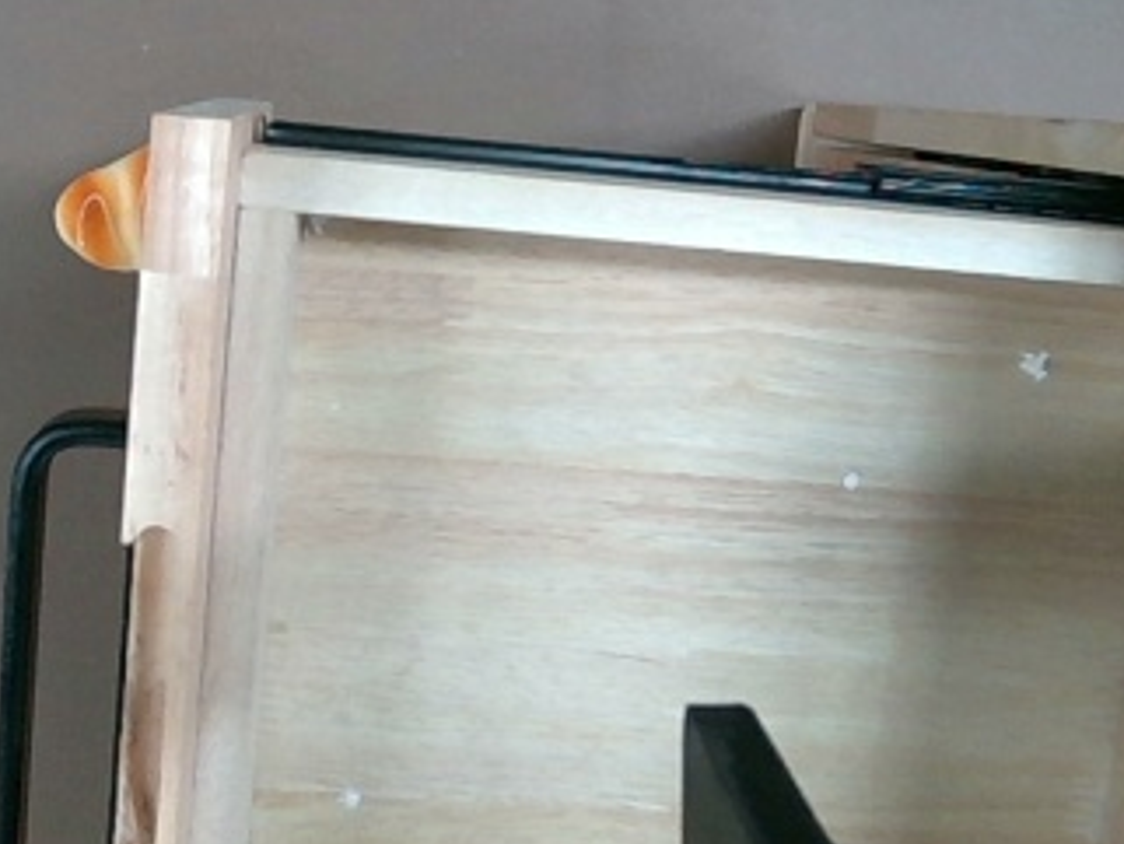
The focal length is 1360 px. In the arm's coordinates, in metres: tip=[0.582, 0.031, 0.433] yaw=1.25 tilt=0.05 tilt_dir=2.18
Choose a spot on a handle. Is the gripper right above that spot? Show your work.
Handle: at (22, 740)
Going straight down, the gripper lands at: (305, 320)
Offset right in the picture ~ -0.073 m
Offset up in the picture ~ -0.098 m
Picture right, in the arm's axes = (cos(yaw), sin(yaw)) = (cos(1.25), sin(1.25)) = (0.315, 0.949)
Picture up, in the arm's axes = (-sin(yaw), cos(yaw)) = (-0.949, 0.315)
Move = offset right * picture right + offset up * picture up = -0.073 * (0.315, 0.949) + (-0.098) * (-0.949, 0.315) = (0.070, -0.100) m
Goal = tip + move = (0.582, 0.031) + (0.070, -0.100) = (0.652, -0.069) m
Distance to move = sqrt(0.070**2 + (-0.100)**2) = 0.122 m
Lined up (within 0.02 m)? 0.122 >= 0.02, so no
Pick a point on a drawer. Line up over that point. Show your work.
Drawer: at (716, 569)
Going straight down, the gripper lands at: (305, 320)
Offset right in the picture ~ 0.119 m
Offset up in the picture ~ -0.076 m
Picture right, in the arm's axes = (cos(yaw), sin(yaw)) = (cos(1.25), sin(1.25)) = (0.315, 0.949)
Picture up, in the arm's axes = (-sin(yaw), cos(yaw)) = (-0.949, 0.315)
Move = offset right * picture right + offset up * picture up = 0.119 * (0.315, 0.949) + (-0.076) * (-0.949, 0.315) = (0.110, 0.089) m
Goal = tip + move = (0.582, 0.031) + (0.110, 0.089) = (0.692, 0.120) m
Distance to move = sqrt(0.110**2 + 0.089**2) = 0.141 m
Already lined up (within 0.02 m)? 0.141 >= 0.02, so no
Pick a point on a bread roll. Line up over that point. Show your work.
Bread roll: at (103, 215)
Going straight down, the gripper lands at: (305, 320)
Offset right in the picture ~ -0.086 m
Offset up in the picture ~ 0.011 m
Picture right, in the arm's axes = (cos(yaw), sin(yaw)) = (cos(1.25), sin(1.25)) = (0.315, 0.949)
Picture up, in the arm's axes = (-sin(yaw), cos(yaw)) = (-0.949, 0.315)
Move = offset right * picture right + offset up * picture up = -0.086 * (0.315, 0.949) + 0.011 * (-0.949, 0.315) = (-0.038, -0.078) m
Goal = tip + move = (0.582, 0.031) + (-0.038, -0.078) = (0.544, -0.047) m
Distance to move = sqrt((-0.038)**2 + (-0.078)**2) = 0.087 m
Already lined up (within 0.02 m)? 0.087 >= 0.02, so no
